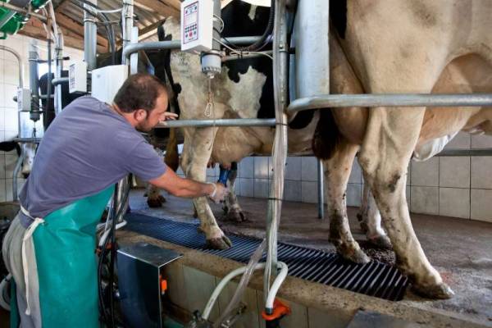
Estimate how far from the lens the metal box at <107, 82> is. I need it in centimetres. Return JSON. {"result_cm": 216}
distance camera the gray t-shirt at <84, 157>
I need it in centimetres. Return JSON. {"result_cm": 149}
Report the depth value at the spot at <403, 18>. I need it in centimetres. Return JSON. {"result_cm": 153}
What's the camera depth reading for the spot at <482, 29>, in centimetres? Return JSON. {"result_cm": 147}
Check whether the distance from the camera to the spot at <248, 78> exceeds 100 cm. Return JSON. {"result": true}
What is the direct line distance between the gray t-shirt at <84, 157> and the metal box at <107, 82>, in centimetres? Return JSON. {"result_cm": 85}
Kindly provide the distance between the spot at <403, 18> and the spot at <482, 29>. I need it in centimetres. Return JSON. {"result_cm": 32}
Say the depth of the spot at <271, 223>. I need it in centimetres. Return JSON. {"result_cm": 149}
